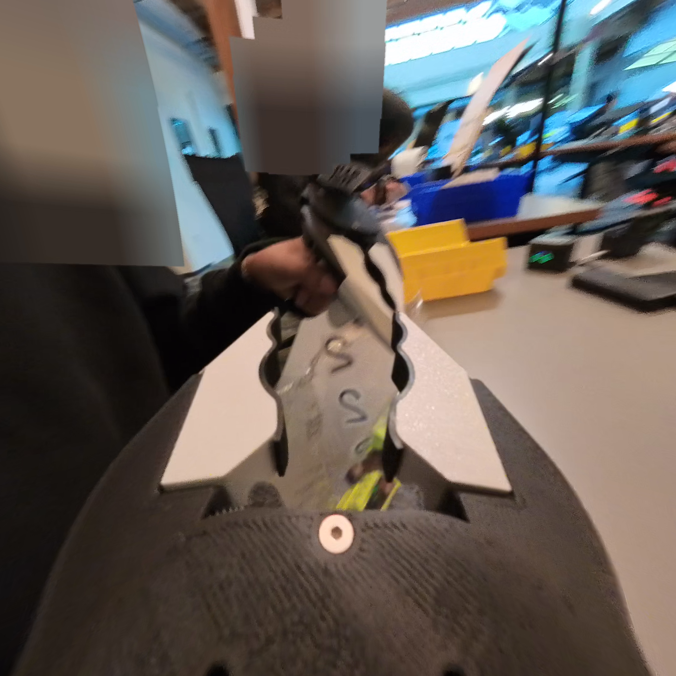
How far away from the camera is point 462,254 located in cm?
50.7

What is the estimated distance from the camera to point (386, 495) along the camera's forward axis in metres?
0.250

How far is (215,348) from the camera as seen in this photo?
1.221ft

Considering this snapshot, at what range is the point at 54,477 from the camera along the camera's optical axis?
0.604 feet

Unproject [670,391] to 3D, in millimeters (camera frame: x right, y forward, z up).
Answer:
(342, 291, -55)

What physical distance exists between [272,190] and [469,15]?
6160mm

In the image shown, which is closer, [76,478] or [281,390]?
[76,478]

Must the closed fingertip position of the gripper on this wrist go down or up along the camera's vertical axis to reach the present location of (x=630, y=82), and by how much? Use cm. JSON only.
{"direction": "up", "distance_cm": 392.8}

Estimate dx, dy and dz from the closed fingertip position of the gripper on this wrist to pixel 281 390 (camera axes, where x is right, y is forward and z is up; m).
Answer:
(-0.081, 0.252, -0.090)

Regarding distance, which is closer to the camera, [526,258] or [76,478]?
[76,478]

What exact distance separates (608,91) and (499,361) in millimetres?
7019

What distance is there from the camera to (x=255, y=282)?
0.299 m

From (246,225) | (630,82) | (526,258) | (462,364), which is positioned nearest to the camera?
(462,364)

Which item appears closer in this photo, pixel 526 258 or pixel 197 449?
pixel 197 449

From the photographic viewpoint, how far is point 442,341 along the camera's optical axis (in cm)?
43.7

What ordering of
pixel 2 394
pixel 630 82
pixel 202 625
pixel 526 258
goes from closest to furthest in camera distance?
pixel 202 625 → pixel 2 394 → pixel 526 258 → pixel 630 82

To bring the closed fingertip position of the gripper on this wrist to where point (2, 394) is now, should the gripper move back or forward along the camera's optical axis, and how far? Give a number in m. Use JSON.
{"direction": "forward", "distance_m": 0.026}

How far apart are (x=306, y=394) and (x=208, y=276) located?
19.2 centimetres

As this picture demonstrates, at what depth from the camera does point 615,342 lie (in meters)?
0.370

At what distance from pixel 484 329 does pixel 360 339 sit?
0.648 feet

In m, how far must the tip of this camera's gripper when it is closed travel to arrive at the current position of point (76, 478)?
0.216

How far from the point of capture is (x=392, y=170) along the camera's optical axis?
2.235m

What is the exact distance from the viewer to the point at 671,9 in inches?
161.06

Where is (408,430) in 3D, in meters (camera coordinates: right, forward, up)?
(0.018, 0.073, -0.024)

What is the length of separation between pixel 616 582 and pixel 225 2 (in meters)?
2.275

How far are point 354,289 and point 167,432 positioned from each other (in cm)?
15.6

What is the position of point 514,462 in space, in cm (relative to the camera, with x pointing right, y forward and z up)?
(4.1, 6.6, -2.9)
